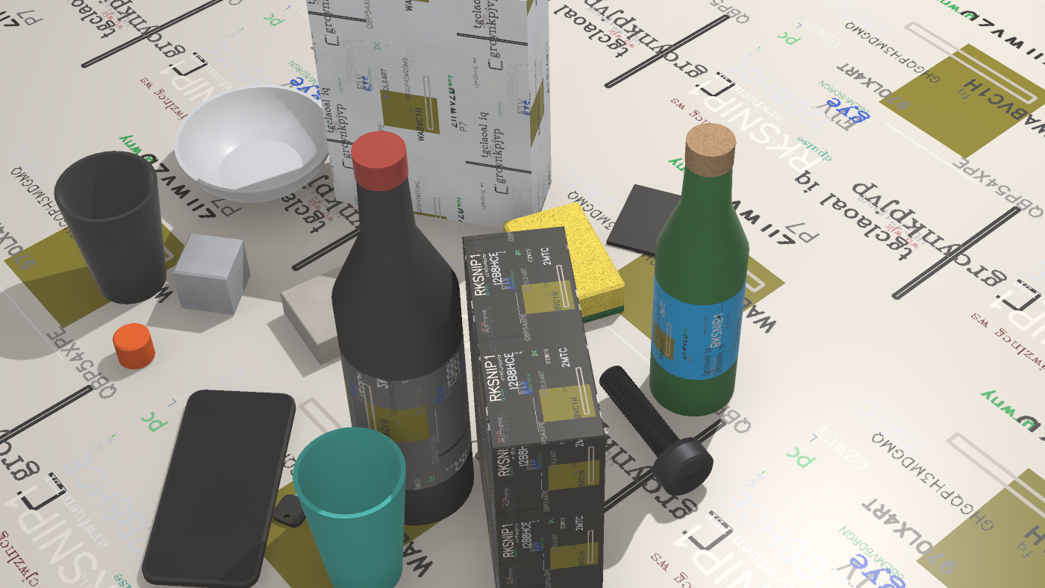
Operator: Hey, how wide's the bottle @ (x=699, y=283)?
(A) 12 centimeters
(B) 6 centimeters
Robot: B
Operator: What's the distance to the bolt from the camera position?
(A) 231 centimeters
(B) 110 centimeters
Robot: B
Operator: Estimate how far from the lens the phone is.
(A) 71 centimeters
(B) 45 centimeters
(C) 112 centimeters
(D) 177 centimeters
Robot: C
